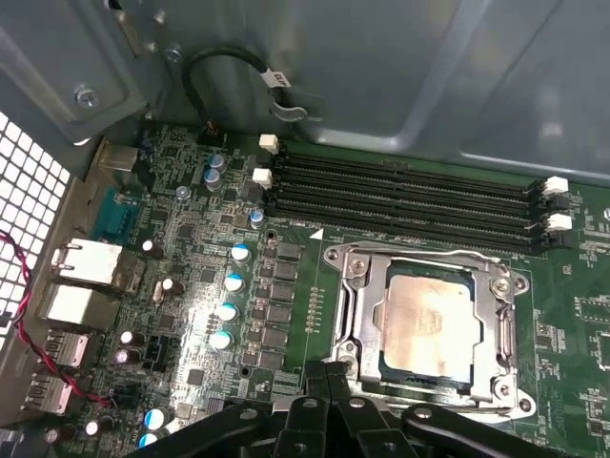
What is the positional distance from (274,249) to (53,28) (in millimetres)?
120

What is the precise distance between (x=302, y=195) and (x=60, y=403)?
139 millimetres

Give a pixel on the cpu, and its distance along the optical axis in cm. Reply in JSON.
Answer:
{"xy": [429, 321], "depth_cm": 17.2}

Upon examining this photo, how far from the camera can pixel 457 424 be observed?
0.10m

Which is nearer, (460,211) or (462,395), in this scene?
(462,395)

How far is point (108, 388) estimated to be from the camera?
0.535 ft

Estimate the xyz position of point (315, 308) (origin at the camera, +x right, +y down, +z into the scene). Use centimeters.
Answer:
(0.6, 3.6, 18.0)

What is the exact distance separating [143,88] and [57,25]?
0.04 m

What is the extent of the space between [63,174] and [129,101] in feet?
0.13

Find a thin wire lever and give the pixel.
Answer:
(421, 252)

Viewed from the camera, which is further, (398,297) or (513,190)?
(513,190)

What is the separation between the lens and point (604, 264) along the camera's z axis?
0.19 meters

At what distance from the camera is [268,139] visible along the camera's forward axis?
0.19 meters

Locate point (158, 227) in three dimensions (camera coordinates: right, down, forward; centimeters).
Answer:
(-7.3, -0.3, 19.1)

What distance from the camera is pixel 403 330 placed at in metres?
0.17

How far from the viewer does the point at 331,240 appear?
0.19 meters

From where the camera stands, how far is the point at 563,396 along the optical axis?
17.0 centimetres

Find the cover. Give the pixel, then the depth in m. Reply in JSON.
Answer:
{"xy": [501, 323], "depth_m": 0.175}

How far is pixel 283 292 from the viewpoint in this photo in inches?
6.91

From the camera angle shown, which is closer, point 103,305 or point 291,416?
point 291,416
